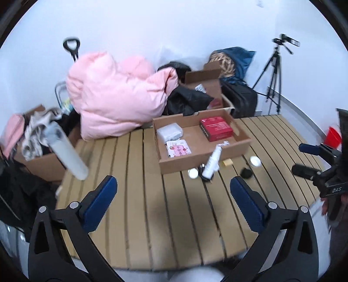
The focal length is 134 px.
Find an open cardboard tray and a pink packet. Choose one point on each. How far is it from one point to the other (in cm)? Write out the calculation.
Open cardboard tray: pixel (184, 164), depth ~ 38.5 cm
Pink packet: pixel (178, 148), depth ~ 44.6 cm
Offset across the image ~ 4.7 cm
Depth offset = 44.6 - 38.5 = 6.1 cm
Straight-line distance = sqrt(offset across the image**2 + depth offset**2) = sqrt(4.7**2 + 6.1**2) = 7.7 cm
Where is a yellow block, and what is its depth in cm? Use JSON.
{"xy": [227, 162], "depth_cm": 40.5}
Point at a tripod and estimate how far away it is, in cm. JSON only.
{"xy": [274, 71], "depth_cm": 75.4}
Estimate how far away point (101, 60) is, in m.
0.47
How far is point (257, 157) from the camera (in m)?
0.40
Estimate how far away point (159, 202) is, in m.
0.33
